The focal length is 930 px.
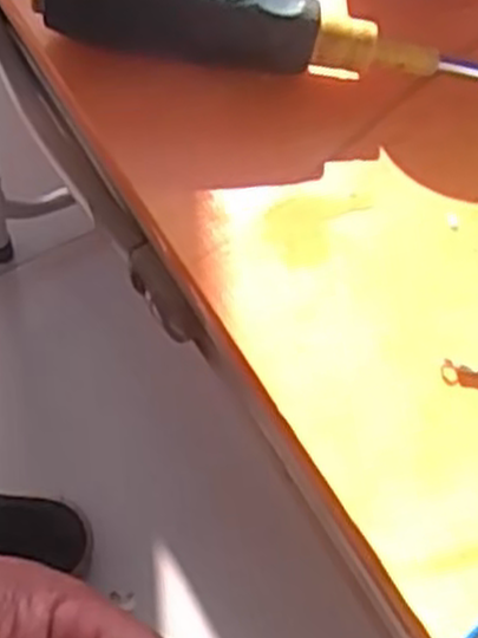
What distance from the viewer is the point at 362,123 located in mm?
304

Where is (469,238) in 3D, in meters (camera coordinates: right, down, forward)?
(0.071, -0.025, 0.290)

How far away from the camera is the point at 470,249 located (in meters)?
0.287

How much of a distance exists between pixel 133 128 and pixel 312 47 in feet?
0.202

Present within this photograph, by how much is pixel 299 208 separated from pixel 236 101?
4.3cm

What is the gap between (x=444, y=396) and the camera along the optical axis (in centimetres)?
26.6

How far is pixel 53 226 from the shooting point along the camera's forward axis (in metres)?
0.846

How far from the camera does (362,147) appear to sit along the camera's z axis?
297 millimetres

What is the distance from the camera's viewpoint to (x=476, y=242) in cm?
28.9

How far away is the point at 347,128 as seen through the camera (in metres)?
0.302

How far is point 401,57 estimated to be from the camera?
0.303 metres

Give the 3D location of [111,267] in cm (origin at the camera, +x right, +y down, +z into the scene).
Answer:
(-12.3, -5.0, 88.7)

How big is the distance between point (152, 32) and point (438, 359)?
0.447 ft

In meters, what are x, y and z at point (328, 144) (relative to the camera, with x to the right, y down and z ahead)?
(0.028, -0.056, 0.296)

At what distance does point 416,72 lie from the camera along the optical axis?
12.05 inches
